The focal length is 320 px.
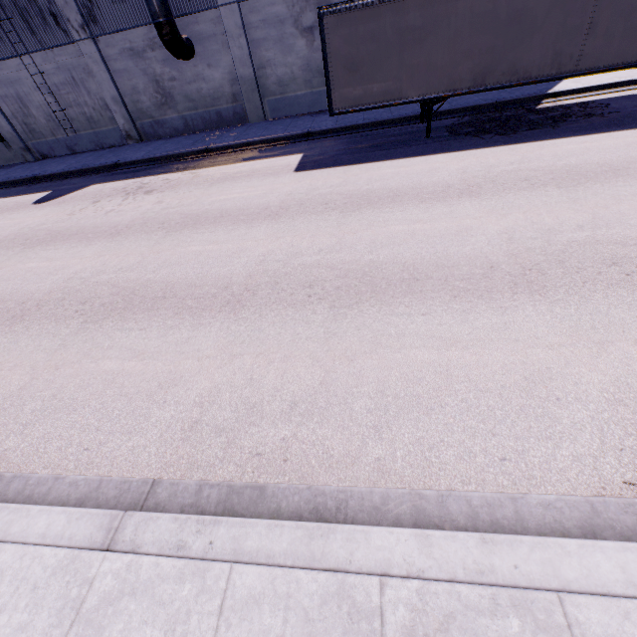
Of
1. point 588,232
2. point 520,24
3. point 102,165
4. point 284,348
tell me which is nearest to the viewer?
point 284,348

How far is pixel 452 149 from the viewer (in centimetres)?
1035

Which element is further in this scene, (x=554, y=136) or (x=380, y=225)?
(x=554, y=136)

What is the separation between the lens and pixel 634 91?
11.9m

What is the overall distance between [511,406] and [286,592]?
2.95 m

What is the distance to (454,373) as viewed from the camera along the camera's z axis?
4090 millimetres

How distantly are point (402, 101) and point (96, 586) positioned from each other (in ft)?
44.7

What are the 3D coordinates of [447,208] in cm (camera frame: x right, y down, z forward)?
(301, -257, 743)

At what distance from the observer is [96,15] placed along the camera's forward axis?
1597cm

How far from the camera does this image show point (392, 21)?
9641mm

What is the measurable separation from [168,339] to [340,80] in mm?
10496

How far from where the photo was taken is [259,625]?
2.42m

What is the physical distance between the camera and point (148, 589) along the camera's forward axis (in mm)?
2693

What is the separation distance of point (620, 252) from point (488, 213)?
243 cm

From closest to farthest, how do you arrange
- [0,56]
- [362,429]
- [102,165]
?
1. [362,429]
2. [102,165]
3. [0,56]

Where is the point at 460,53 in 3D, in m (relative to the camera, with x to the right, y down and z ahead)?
(4.42, -8.26, 9.92)

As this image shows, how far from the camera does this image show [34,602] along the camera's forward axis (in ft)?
9.04

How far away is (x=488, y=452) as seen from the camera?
332cm

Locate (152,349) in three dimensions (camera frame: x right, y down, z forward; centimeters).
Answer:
(-280, 53, 539)

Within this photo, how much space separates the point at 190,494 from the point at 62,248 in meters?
9.56

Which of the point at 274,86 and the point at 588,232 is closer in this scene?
the point at 588,232

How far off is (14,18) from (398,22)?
66.6ft

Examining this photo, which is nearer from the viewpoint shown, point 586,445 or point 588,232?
point 586,445
